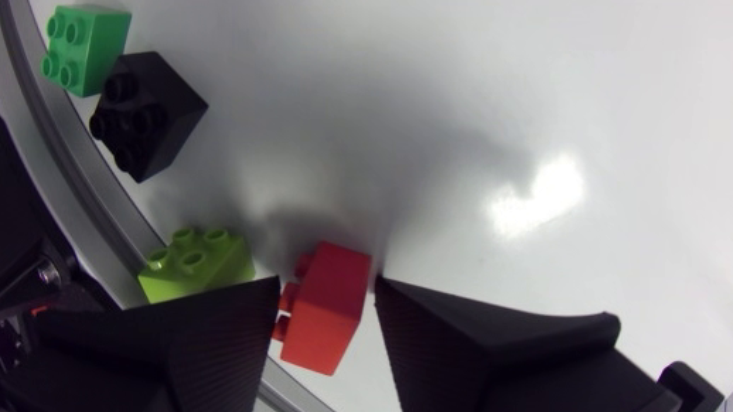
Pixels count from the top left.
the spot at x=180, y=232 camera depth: 0.11 m.
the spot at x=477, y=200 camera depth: 0.10 m.
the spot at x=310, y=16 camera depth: 0.08 m.
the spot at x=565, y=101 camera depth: 0.08 m.
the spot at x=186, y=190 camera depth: 0.11 m.
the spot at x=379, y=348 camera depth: 0.13 m.
